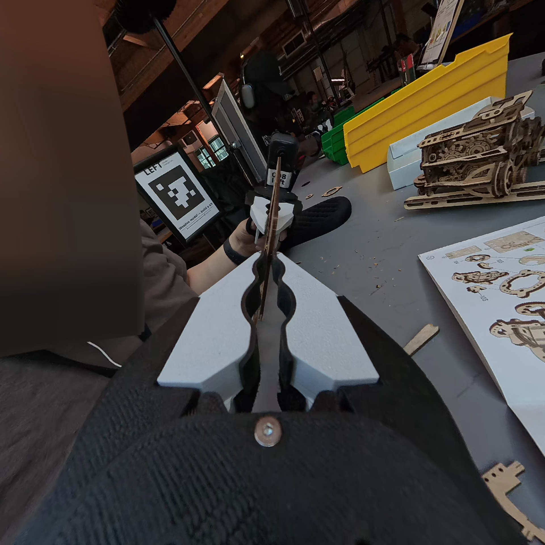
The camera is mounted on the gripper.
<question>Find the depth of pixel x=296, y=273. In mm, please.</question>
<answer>Somewhere near 110 mm.</answer>
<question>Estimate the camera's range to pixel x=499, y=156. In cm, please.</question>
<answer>The depth is 22 cm.</answer>
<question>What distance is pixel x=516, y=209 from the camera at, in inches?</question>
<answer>About 9 in from the camera.</answer>
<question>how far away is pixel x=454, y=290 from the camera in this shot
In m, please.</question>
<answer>About 0.17 m.</answer>
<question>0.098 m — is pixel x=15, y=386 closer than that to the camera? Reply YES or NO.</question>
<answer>NO.</answer>
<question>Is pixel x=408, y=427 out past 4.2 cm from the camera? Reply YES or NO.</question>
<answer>YES.</answer>
